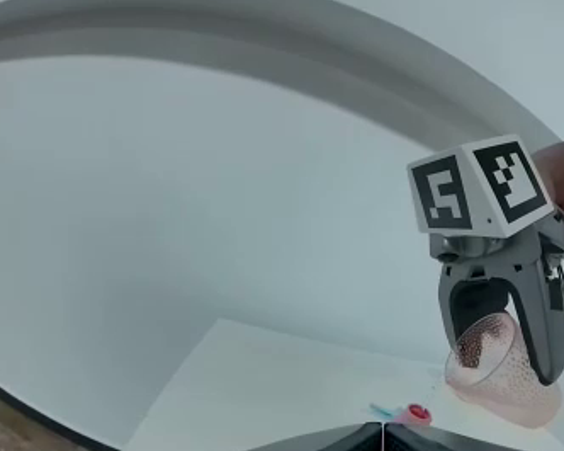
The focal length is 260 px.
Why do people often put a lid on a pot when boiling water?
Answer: A lid traps heat, so the water boils faster.
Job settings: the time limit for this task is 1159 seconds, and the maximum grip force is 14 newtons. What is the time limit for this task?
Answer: 1159 seconds
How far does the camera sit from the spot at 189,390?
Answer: 33.6 cm
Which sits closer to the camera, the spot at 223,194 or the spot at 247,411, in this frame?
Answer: the spot at 247,411
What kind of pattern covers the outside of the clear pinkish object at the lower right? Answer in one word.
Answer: Dots
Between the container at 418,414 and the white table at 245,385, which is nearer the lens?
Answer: the container
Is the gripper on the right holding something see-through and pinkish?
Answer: Yes, it is holding a see-through pinkish cup.
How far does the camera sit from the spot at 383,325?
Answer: 61.9 cm
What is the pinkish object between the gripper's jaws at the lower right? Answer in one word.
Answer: Cup
